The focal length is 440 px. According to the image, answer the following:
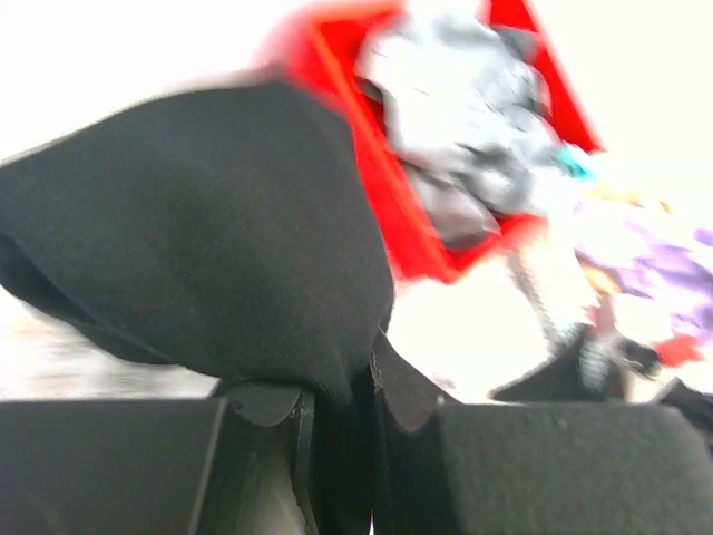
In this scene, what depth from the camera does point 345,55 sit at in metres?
0.479

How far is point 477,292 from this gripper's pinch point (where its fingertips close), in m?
0.437

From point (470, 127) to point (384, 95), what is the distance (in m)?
0.108

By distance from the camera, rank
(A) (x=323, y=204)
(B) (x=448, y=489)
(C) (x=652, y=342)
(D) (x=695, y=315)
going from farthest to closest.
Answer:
(D) (x=695, y=315)
(C) (x=652, y=342)
(A) (x=323, y=204)
(B) (x=448, y=489)

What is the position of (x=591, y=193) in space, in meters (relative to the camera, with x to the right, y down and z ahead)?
(0.348, -0.112, 0.620)

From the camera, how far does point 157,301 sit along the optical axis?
0.100m

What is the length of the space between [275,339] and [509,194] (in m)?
0.480

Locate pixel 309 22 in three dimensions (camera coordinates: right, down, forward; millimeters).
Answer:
(-35, -224, 390)

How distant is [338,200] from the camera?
134 mm

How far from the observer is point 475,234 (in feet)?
1.543

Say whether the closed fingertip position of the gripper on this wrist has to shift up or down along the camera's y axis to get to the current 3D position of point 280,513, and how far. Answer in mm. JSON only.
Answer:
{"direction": "down", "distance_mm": 17}

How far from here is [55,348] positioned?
30.0 centimetres

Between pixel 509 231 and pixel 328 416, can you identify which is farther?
pixel 509 231

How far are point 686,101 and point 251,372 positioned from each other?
0.722m

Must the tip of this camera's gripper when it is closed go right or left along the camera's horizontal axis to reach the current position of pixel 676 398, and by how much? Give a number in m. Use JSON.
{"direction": "right", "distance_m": 0.244}

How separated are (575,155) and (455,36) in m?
0.221

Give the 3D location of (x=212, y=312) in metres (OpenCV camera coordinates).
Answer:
(-0.031, 0.009, 0.101)

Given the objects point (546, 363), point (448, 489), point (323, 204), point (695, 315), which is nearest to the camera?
point (448, 489)

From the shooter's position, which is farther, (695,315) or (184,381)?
(695,315)

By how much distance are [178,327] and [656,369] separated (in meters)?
0.306

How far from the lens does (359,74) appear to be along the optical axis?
1.605 feet

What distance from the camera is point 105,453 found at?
3.2cm

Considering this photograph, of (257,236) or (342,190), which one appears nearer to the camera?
(257,236)

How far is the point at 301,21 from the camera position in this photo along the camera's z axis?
0.394 metres

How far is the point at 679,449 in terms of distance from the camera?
0.032 m

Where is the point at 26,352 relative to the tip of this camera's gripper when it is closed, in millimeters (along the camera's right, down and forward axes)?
(-215, 37, 141)

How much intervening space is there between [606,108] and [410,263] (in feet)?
1.462
